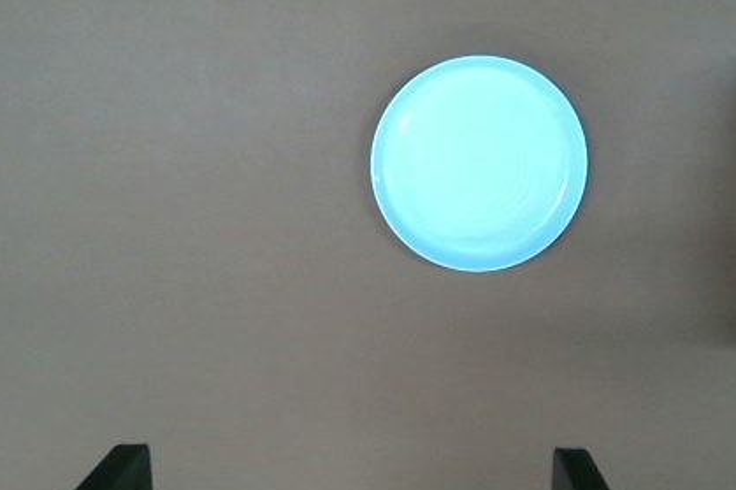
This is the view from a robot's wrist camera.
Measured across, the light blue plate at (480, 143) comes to 18.7 centimetres.
